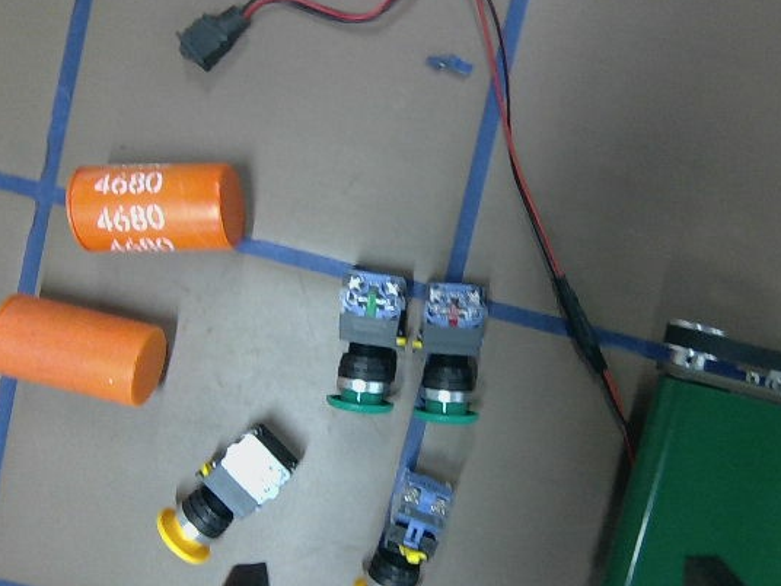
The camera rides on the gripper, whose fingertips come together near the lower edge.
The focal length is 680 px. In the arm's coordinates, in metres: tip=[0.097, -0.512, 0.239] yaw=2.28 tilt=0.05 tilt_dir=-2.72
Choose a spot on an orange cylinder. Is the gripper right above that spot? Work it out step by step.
Orange cylinder: pixel (108, 357)
Going straight down, the gripper lands at: (437, 411)
Gap right in the picture: about -0.174 m
Gap up in the picture: about 0.035 m
Picture right, in the arm's axes = (cos(yaw), sin(yaw)) = (cos(2.28), sin(2.28)) = (-0.651, 0.759)
Picture up, in the arm's axes = (-sin(yaw), cos(yaw)) = (-0.759, -0.651)
Move = gap right * picture right + gap up * picture up = -0.174 * (-0.651, 0.759) + 0.035 * (-0.759, -0.651) = (0.087, -0.155) m
Goal = tip + move = (0.097, -0.512) + (0.087, -0.155) = (0.184, -0.667) m
Length of the move = sqrt(0.087^2 + (-0.155)^2) = 0.178 m
Lined up (within 0.02 m)? 0.178 >= 0.02, so no
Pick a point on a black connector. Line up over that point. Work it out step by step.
Black connector: pixel (207, 38)
Going straight down, the gripper lands at: (437, 411)
Gap right in the picture: about -0.122 m
Gap up in the picture: about 0.208 m
Picture right, in the arm's axes = (cos(yaw), sin(yaw)) = (cos(2.28), sin(2.28)) = (-0.651, 0.759)
Picture up, in the arm's axes = (-sin(yaw), cos(yaw)) = (-0.759, -0.651)
Move = gap right * picture right + gap up * picture up = -0.122 * (-0.651, 0.759) + 0.208 * (-0.759, -0.651) = (-0.078, -0.228) m
Goal = tip + move = (0.097, -0.512) + (-0.078, -0.228) = (0.019, -0.740) m
Length of the move = sqrt((-0.078)^2 + (-0.228)^2) = 0.241 m
Lined up to begin with (within 0.02 m)? 0.241 >= 0.02, so no
